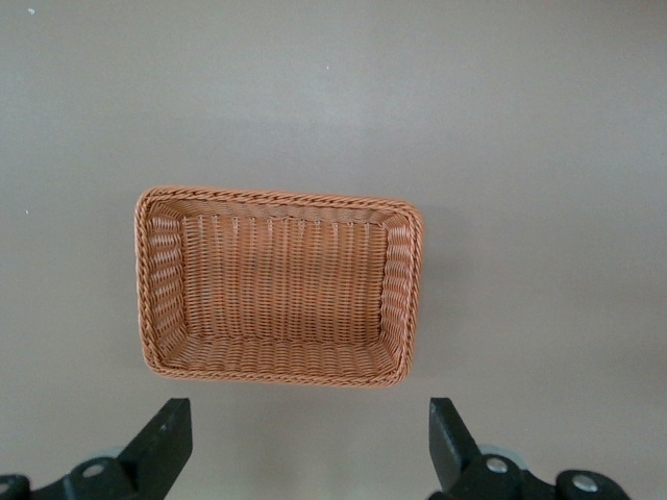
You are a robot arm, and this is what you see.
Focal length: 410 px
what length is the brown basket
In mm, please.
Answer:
Roughly 336 millimetres.
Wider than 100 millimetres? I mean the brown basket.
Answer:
Yes.
